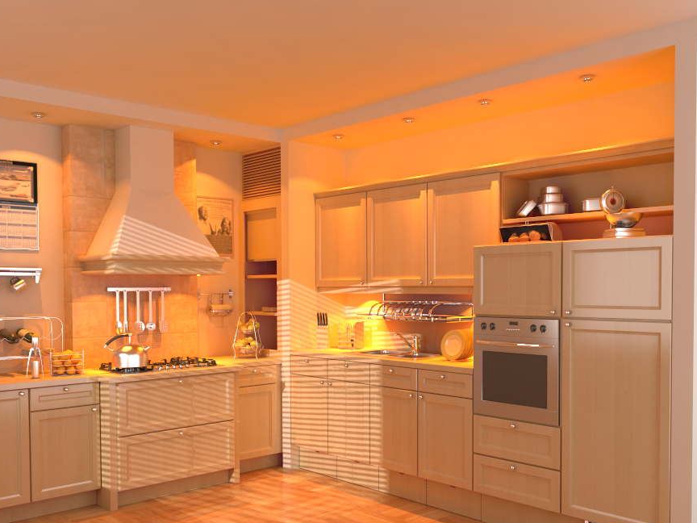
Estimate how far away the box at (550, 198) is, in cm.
444.7
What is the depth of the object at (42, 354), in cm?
486.3
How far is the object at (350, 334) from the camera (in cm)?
575.4
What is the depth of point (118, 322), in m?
5.196
